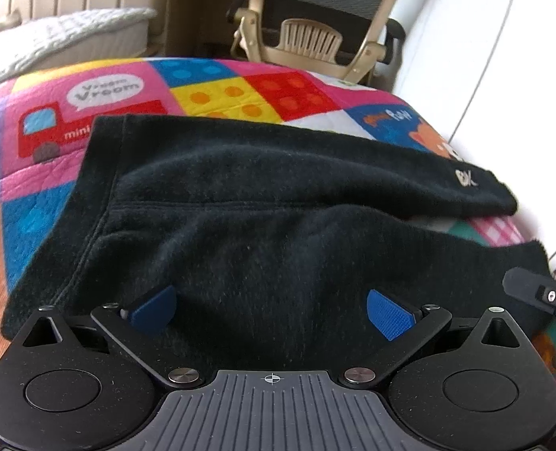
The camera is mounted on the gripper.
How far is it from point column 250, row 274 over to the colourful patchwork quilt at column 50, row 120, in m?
Somewhere around 0.247 meters.
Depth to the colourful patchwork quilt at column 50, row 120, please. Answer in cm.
It's roughly 21.9 centimeters from the lens.
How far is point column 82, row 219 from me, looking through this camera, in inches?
That's 6.2 inches.
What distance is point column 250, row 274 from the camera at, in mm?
Estimated at 167 millimeters.
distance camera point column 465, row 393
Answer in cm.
Roughly 4.9 centimeters from the viewpoint.
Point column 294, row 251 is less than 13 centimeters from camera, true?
nope
